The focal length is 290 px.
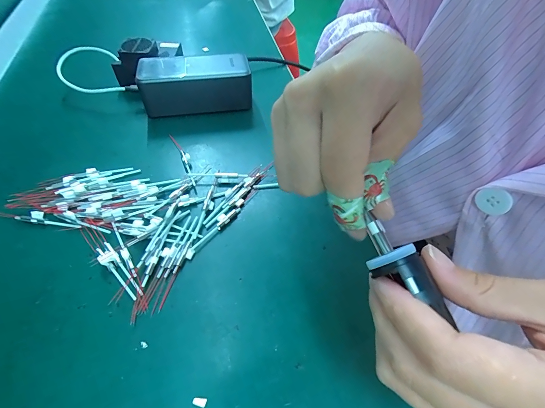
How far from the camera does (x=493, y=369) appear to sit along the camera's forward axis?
0.091m

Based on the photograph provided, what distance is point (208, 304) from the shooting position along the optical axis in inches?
8.87

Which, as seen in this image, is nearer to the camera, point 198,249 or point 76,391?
point 76,391

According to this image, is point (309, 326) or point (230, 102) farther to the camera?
point (230, 102)

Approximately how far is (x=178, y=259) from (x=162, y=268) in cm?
1.4

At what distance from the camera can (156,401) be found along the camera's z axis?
186 millimetres

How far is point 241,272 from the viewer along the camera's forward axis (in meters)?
0.243

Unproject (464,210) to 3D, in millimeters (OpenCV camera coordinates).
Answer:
(138, 5, 210)

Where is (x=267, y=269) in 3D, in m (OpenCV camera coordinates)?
(-0.004, 0.055, 0.247)

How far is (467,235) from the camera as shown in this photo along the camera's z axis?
0.214m

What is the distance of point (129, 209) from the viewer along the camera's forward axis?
27.0cm

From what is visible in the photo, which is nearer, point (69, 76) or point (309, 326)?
point (309, 326)

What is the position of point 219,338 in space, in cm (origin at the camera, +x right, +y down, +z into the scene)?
(-3.8, 9.6, 21.0)

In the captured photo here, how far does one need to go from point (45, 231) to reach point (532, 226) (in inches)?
14.38

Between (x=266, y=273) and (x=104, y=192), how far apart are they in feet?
0.577

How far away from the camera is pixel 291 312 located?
221 millimetres

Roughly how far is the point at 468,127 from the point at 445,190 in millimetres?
48

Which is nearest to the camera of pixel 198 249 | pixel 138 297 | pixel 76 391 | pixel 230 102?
pixel 76 391

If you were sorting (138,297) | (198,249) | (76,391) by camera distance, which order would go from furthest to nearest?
(198,249) > (138,297) > (76,391)

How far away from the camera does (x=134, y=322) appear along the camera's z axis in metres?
0.213

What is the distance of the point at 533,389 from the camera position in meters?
0.086

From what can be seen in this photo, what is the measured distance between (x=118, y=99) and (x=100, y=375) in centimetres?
30.7

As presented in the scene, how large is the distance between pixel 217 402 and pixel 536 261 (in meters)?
0.214
